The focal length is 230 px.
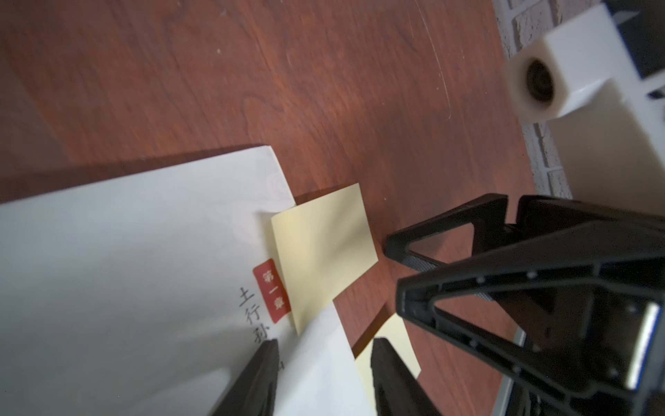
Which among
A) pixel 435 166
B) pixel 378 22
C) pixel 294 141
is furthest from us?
pixel 435 166

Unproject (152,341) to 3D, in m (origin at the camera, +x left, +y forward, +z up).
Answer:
(0.062, 0.081, -0.043)

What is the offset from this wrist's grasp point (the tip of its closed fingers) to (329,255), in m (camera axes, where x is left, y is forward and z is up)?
(0.000, 0.035, 0.027)

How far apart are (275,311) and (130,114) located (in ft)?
0.31

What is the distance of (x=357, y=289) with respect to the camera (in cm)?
14.2

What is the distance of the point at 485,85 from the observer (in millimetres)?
303

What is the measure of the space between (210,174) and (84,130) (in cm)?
3.9

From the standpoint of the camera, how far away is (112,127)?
81mm

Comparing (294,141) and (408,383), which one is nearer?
(408,383)

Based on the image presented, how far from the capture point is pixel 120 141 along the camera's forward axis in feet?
0.27

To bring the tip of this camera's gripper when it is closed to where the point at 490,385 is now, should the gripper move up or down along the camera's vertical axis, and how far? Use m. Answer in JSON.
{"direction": "down", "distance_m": 0.124}

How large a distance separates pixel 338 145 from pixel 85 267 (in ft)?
0.40

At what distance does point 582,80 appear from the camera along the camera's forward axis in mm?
81

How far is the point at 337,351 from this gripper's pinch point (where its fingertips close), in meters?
0.04

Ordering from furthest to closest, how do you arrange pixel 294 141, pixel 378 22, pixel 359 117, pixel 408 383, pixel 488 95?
1. pixel 488 95
2. pixel 378 22
3. pixel 359 117
4. pixel 294 141
5. pixel 408 383

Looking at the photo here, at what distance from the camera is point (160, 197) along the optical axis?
0.281ft

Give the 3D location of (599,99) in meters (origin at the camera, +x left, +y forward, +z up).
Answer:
(-0.100, 0.086, 0.039)

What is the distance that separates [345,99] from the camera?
0.490 ft

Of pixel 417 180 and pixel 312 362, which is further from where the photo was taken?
pixel 417 180

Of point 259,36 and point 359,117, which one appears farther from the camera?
point 359,117

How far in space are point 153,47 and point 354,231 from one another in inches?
4.82

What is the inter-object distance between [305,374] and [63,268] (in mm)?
102

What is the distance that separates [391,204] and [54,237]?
16.1cm

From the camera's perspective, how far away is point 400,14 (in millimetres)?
196

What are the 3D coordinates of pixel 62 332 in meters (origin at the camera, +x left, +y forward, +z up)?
(0.079, 0.069, -0.034)

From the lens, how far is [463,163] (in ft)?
0.81

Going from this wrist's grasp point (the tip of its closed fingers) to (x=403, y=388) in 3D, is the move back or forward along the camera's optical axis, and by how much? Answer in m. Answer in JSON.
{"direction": "back", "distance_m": 0.030}
